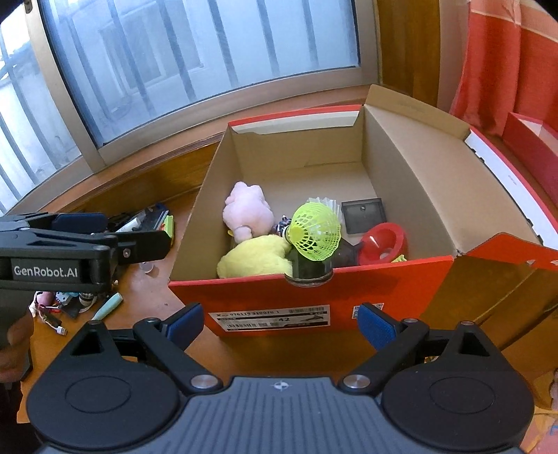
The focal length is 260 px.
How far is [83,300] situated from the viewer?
13.30 inches

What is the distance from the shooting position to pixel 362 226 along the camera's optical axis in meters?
0.360

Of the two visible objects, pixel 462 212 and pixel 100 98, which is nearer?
pixel 462 212

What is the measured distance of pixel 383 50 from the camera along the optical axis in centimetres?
46.0

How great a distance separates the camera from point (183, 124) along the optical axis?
494mm

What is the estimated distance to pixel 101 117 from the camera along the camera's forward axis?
46.2 cm

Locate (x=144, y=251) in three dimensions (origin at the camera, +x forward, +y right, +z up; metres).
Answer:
(0.143, -0.084, -0.005)

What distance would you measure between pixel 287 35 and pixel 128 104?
454mm

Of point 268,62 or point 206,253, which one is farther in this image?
point 268,62

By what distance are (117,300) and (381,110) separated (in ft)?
1.755

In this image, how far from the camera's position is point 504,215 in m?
0.238

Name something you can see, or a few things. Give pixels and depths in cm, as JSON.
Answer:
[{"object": "red cup", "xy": [381, 244], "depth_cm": 30.7}, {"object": "yellow plush", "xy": [256, 256], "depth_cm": 29.6}]

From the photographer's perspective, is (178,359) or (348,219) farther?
(348,219)

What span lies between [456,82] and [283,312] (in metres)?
0.673

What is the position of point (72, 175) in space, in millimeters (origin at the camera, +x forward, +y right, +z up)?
(484, -533, 174)

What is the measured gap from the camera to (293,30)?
1.672 feet

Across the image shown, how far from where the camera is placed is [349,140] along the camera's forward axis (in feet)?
1.444

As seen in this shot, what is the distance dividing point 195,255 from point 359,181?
31.5cm
